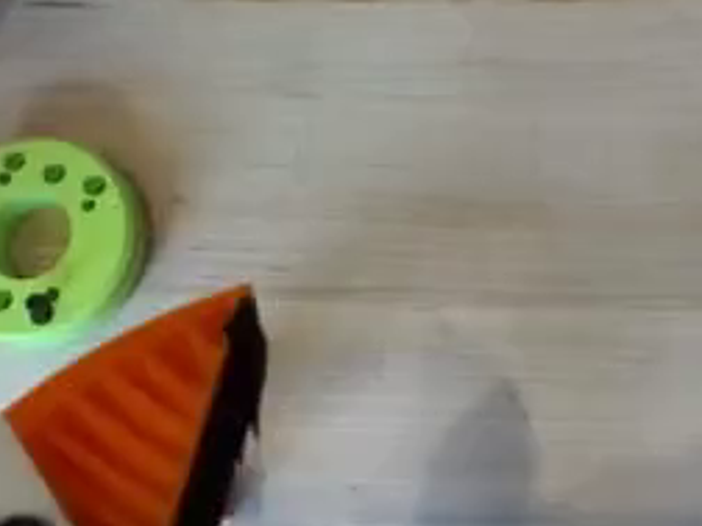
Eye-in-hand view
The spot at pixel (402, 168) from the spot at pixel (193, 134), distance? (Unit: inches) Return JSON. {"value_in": 3.8}
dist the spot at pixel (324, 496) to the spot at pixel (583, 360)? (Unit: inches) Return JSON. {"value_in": 4.7}
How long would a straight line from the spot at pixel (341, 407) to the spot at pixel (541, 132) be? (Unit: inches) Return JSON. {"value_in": 5.8}
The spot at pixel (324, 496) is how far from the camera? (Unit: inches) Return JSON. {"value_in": 16.5}
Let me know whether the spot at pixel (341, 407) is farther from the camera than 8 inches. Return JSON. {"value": true}
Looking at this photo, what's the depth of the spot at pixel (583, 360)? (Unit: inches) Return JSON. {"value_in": 16.2}
